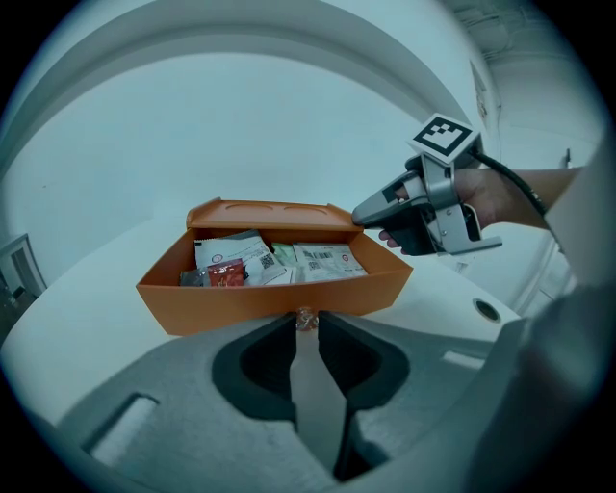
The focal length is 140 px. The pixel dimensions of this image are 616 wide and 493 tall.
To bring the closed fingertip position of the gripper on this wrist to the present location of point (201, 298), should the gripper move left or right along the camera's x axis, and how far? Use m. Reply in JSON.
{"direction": "left", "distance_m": 0.092}

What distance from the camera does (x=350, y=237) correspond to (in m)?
0.217

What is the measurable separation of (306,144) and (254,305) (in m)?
0.479

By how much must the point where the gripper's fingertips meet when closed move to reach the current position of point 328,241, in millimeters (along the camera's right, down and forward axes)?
(21, -60, 102)

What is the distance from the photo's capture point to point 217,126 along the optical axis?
305 millimetres

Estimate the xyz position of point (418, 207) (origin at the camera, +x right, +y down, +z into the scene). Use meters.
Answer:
(0.128, -0.044, 0.144)

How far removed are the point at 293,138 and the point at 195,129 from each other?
0.966 feet

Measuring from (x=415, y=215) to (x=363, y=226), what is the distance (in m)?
0.072

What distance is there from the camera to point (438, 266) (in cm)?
29.6

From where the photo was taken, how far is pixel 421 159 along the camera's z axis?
0.132m

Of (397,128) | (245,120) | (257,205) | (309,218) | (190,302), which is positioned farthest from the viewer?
(397,128)

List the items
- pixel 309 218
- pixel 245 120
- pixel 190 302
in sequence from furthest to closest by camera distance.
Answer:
pixel 245 120 → pixel 309 218 → pixel 190 302

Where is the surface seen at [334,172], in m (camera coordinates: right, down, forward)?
(0.090, -0.256, 0.475)

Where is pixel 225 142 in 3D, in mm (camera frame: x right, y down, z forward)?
(-241, -297, 335)

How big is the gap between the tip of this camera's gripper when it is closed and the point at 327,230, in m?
0.121

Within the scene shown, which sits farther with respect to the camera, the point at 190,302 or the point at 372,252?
the point at 372,252

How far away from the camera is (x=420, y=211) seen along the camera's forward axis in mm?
148

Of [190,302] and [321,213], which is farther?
[321,213]

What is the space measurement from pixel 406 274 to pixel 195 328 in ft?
0.727

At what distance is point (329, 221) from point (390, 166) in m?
0.550

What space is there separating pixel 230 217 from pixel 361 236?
0.178m

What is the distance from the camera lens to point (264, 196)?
0.438 metres

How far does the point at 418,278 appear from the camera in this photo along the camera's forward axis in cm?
25.2

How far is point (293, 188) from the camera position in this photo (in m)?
0.456

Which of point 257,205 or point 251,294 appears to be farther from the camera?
point 257,205

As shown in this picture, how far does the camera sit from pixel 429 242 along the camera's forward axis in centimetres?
15.8
